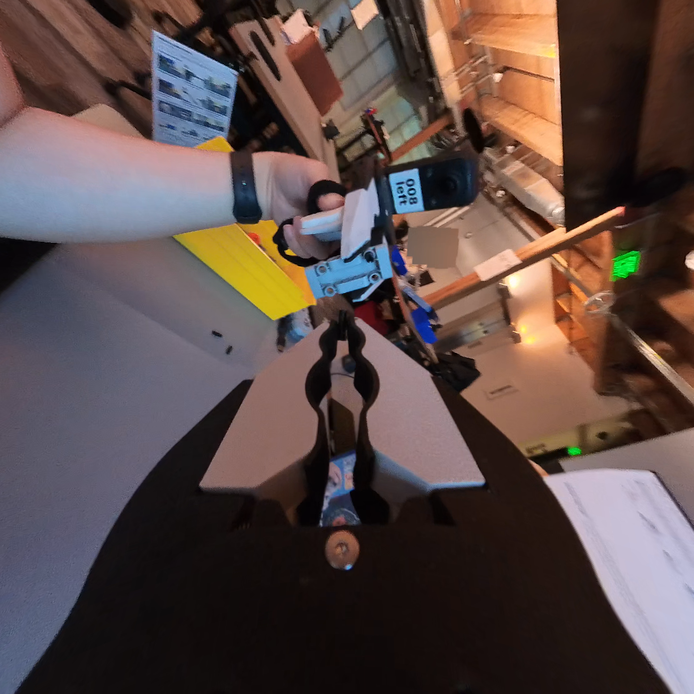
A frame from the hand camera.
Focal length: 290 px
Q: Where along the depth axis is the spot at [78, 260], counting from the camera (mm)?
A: 322 millimetres.
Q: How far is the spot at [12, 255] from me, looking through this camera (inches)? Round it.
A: Approximately 10 inches.
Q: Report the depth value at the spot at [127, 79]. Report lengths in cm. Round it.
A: I'd estimate 170 centimetres.
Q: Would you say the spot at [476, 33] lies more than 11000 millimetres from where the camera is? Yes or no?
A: no
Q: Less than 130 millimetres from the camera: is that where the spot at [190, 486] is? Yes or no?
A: yes
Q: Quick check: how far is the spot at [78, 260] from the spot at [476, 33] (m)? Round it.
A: Best guess: 6.73 metres.
